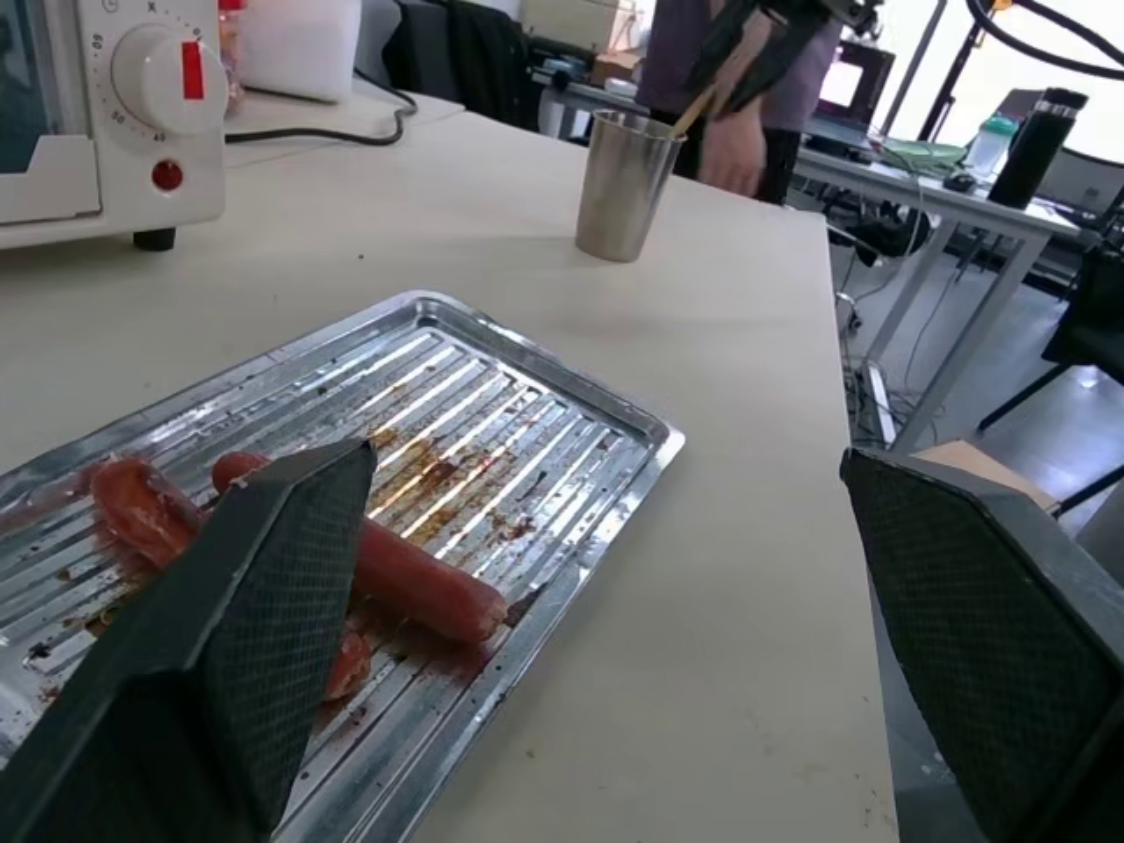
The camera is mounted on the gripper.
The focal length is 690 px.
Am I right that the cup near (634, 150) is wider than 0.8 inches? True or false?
True
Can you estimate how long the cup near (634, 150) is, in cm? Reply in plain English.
The real-world length of the cup near (634, 150) comes to approximately 9.9 centimeters.
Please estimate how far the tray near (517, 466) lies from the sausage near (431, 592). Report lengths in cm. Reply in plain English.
The tray near (517, 466) and the sausage near (431, 592) are 7.8 centimeters apart.
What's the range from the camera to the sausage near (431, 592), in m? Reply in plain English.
The distance between the lens and the sausage near (431, 592) is 0.184 meters.
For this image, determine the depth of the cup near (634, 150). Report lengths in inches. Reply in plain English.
From the lens, the cup near (634, 150) is about 17.3 inches away.
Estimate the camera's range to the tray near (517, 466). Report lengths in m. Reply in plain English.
The tray near (517, 466) sits 0.253 meters from the camera.
